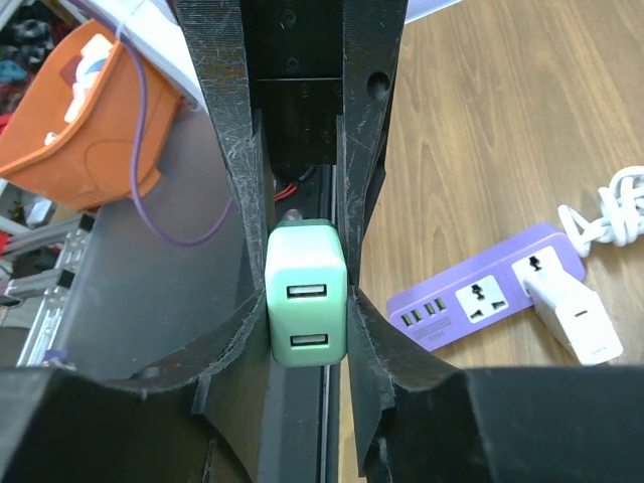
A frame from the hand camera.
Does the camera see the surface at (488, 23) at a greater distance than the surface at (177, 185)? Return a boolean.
false
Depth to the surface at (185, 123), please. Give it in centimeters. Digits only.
76.3
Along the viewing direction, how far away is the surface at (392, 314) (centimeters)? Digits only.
34.0
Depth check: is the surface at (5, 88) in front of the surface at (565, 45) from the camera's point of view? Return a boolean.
false
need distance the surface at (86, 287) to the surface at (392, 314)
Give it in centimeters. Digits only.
57.4
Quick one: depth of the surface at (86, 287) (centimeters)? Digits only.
67.5
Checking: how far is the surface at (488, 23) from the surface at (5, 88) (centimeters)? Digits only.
266.1
